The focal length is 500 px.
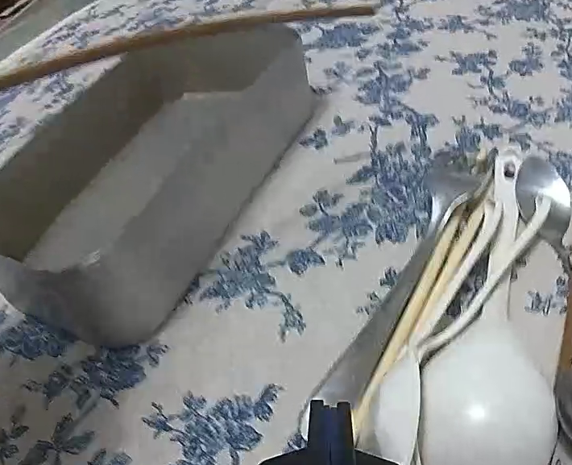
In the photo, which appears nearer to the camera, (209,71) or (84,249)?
(84,249)

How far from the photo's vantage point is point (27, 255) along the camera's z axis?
0.268 m

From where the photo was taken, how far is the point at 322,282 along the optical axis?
21.6 centimetres

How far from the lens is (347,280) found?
21.4 centimetres

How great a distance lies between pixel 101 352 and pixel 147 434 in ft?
0.164

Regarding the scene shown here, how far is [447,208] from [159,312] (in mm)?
135

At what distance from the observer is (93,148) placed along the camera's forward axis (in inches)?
12.02

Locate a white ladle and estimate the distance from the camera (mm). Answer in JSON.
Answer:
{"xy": [486, 421], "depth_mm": 137}

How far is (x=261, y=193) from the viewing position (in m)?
0.266

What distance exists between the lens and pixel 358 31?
1.318 feet

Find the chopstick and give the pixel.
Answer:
[174,34]

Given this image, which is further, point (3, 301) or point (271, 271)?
point (3, 301)

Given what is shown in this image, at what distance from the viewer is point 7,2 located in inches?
58.76

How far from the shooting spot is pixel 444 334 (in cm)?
17.2

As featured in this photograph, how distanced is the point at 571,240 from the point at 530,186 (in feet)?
0.116

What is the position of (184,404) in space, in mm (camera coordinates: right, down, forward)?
(-41, 66, 184)

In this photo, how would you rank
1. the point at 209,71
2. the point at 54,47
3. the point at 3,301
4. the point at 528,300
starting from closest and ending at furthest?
the point at 528,300, the point at 3,301, the point at 209,71, the point at 54,47

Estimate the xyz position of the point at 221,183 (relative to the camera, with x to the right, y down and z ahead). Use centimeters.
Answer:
(-3.1, -2.3, 23.4)

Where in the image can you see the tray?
[163,172]

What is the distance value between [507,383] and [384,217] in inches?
4.41
